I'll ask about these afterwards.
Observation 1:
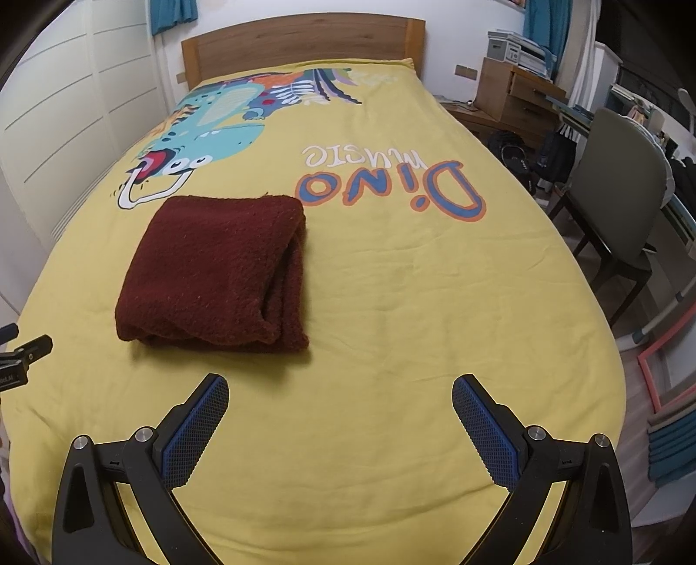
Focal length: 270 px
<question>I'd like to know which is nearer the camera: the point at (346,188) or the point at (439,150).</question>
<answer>The point at (346,188).</answer>
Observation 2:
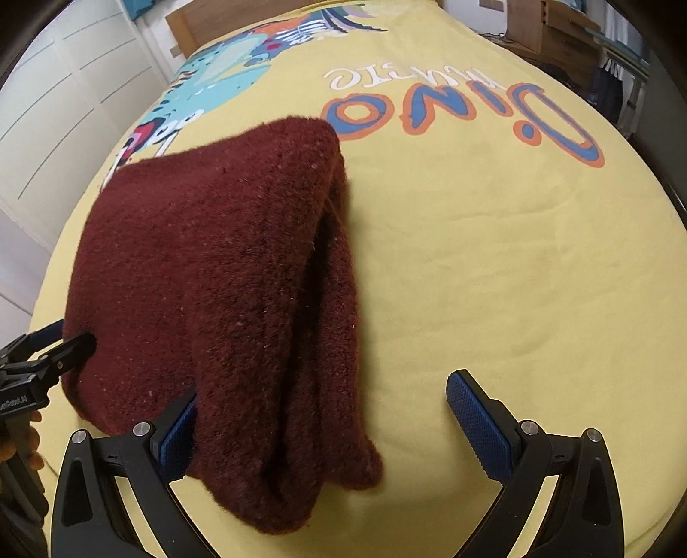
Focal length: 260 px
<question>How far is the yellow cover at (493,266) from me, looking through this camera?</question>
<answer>Roughly 0.141 m.</answer>
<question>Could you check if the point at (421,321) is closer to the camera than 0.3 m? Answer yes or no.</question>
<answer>Yes.</answer>
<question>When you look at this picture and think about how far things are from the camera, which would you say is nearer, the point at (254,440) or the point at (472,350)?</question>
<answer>The point at (254,440).</answer>
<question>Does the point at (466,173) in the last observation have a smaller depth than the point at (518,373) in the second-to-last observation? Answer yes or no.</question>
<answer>Yes.</answer>
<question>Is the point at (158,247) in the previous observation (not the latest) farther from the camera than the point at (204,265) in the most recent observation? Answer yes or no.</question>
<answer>Yes.</answer>
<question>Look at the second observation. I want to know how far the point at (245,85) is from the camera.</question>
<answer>Roughly 0.390 m.</answer>
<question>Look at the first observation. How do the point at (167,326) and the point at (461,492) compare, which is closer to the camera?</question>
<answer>The point at (461,492).</answer>
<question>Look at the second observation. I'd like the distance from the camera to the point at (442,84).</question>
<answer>Roughly 0.251 m.</answer>
